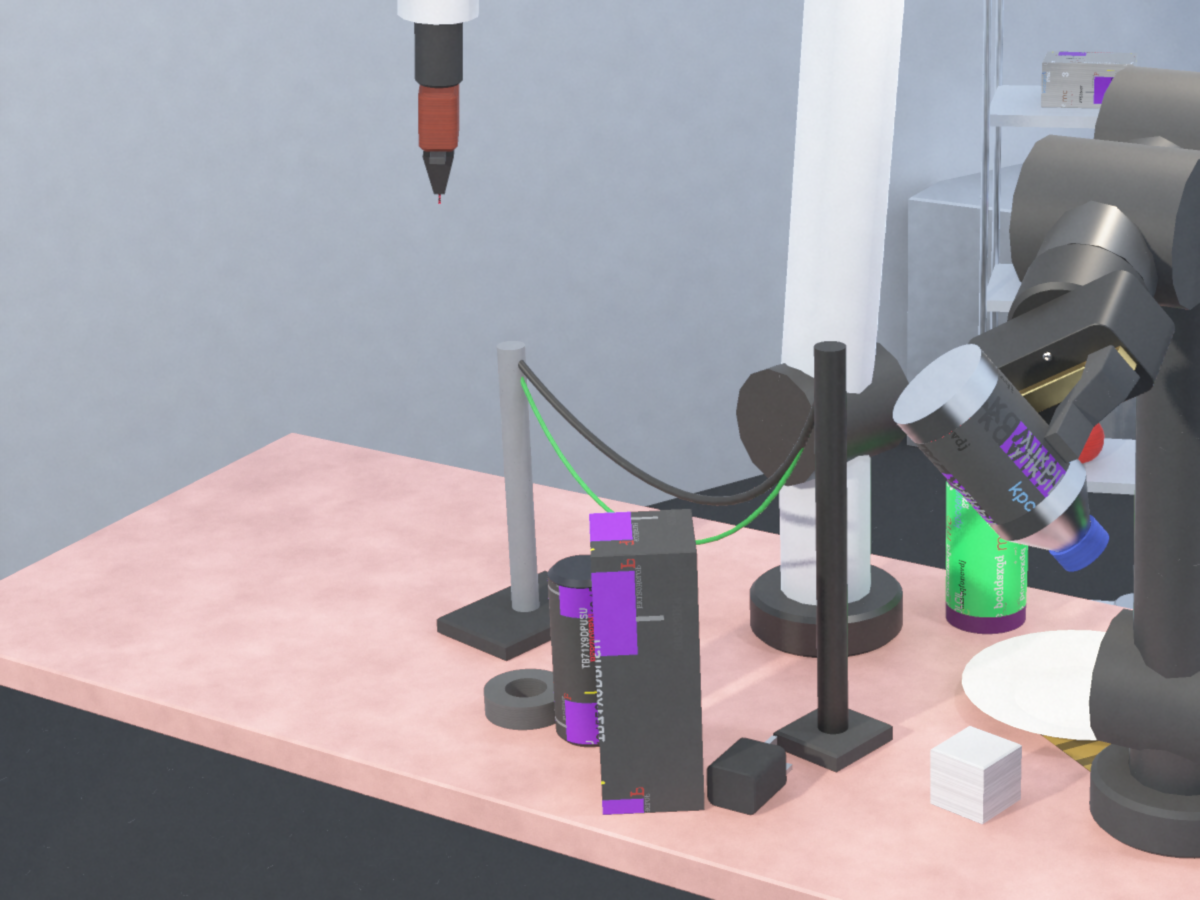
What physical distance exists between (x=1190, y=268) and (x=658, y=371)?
2903 millimetres

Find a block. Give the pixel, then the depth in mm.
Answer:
(975, 774), 1683 mm

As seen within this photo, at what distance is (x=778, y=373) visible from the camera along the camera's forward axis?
6.154 feet

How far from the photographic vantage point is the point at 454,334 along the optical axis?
4106mm

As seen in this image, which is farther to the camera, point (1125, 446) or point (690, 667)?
point (1125, 446)

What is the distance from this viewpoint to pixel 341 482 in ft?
7.61

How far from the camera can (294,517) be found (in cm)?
224.5

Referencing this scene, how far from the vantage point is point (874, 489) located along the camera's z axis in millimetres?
4445

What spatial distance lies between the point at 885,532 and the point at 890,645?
2.33 meters

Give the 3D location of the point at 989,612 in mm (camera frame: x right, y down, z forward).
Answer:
(306, 127, 1958)

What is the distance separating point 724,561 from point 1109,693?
534 mm

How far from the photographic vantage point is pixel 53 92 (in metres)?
3.63

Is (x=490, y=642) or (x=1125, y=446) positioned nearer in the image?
(x=490, y=642)

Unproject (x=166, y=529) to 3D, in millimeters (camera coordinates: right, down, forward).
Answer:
(-388, 71, 2231)

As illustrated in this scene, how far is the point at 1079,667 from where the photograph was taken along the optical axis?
1.90 m

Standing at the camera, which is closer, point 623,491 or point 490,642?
point 490,642

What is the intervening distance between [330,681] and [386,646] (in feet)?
0.23

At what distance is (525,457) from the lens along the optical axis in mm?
1958
